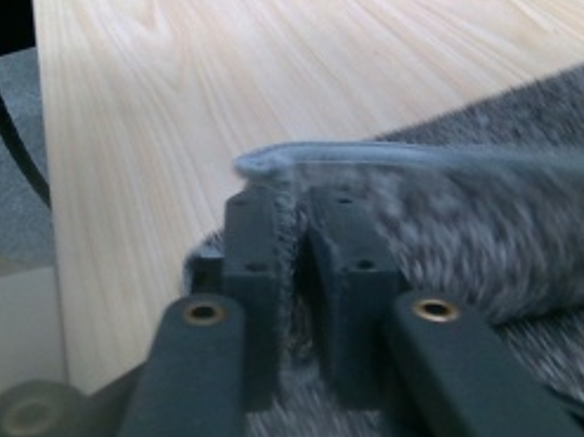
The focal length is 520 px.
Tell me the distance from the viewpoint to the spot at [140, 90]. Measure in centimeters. 26 cm.
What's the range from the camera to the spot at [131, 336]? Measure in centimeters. 17 cm.
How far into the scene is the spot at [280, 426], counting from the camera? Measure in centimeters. 14 cm.
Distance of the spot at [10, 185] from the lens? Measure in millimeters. 1185 mm.
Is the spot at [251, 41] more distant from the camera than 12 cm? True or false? True.
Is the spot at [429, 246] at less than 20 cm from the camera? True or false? True.
